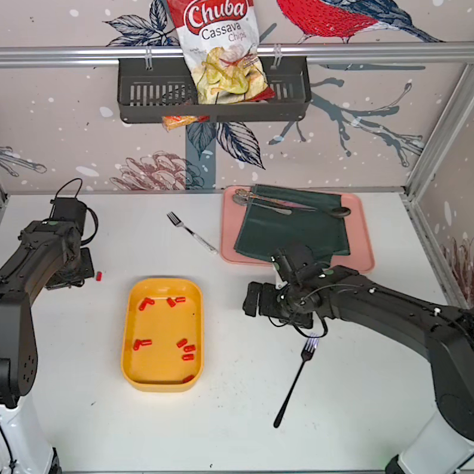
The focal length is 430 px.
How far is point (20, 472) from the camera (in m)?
0.62
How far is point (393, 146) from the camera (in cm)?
120.0
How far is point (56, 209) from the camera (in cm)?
79.1
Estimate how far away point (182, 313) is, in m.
0.98
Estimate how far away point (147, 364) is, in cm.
91.4
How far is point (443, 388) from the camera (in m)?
0.49
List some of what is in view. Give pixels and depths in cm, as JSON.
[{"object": "pink plastic tray", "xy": [234, 214], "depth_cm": 117.9}, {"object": "purple black fork", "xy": [310, 346], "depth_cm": 92.8}, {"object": "red Chuba chips bag", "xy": [216, 15], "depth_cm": 83.0}, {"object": "dark green cloth", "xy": [265, 232], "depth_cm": 114.9}, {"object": "dark spoon on cloth", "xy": [245, 196], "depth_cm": 120.7}, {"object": "silver fork", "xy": [212, 248], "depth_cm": 110.1}]
